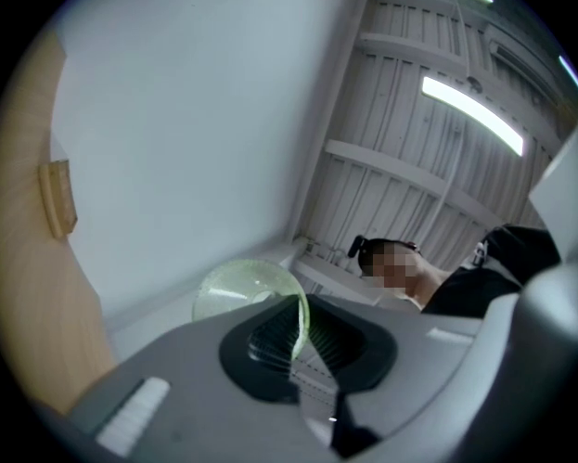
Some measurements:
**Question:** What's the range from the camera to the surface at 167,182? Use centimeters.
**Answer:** Somewhere near 48.4 centimeters.

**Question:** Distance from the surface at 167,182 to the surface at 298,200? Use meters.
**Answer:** That's roughly 1.212 meters.

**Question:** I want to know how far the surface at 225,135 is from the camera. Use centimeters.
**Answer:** Around 59.5 centimeters.

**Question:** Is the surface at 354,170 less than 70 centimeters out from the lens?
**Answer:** No.

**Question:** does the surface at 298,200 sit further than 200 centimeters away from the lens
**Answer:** No.

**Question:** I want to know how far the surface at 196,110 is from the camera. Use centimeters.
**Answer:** Approximately 41.8 centimeters.

